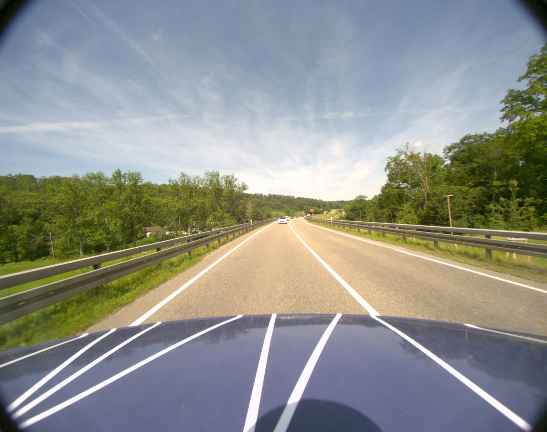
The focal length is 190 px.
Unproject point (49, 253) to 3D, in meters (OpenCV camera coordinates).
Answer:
(-70.42, 11.06, 60.09)

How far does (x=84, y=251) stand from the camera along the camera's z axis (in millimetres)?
56176

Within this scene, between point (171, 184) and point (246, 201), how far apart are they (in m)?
22.4

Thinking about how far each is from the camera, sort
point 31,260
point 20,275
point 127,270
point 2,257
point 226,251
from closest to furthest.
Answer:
1. point 127,270
2. point 226,251
3. point 20,275
4. point 31,260
5. point 2,257

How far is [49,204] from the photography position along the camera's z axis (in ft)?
160

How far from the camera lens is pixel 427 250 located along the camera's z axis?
806 cm

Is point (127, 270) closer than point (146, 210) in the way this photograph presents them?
Yes

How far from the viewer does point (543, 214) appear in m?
22.3

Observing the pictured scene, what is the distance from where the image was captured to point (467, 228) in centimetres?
2796

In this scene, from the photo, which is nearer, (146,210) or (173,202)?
(173,202)

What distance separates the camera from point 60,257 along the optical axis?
5353cm

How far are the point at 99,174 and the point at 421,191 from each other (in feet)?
257

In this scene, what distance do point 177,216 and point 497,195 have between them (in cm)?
6931

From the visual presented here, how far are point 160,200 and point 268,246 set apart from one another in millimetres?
55118

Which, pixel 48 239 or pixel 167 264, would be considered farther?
pixel 48 239

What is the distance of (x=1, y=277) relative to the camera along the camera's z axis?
124 ft

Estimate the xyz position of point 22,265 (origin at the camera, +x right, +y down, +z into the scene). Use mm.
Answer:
(-65559, 12201, 49937)

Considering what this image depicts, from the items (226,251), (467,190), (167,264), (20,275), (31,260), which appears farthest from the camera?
(31,260)

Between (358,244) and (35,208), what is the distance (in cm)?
7456

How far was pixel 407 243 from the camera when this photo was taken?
963cm

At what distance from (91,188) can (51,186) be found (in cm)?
767

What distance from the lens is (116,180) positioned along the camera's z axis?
55.5 meters

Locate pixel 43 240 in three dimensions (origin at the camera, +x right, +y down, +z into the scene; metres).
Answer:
(-72.06, 6.89, 59.83)
